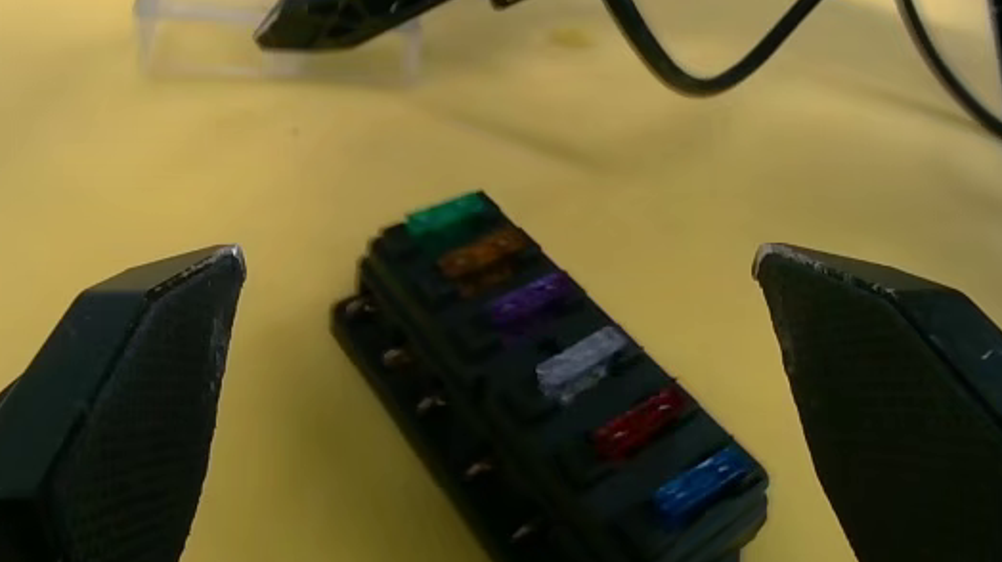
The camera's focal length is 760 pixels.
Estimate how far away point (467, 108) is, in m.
0.258
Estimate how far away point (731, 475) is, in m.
0.140
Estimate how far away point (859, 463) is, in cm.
7.9
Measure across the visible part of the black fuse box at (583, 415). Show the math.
True size ~ 5.1 cm
Edges: (457, 506), (656, 364)
Apparent size = sqrt((656 - 457)**2 + (506 - 364)**2) = 244 px
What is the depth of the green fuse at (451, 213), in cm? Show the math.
True size ~ 2.0 cm
Edges: (407, 229), (485, 202)
Apparent size = sqrt((485 - 407)**2 + (229 - 202)**2) = 83 px
Depth = focal length * true size / apparent size = 760 * 2.0 / 83 = 18.3 cm
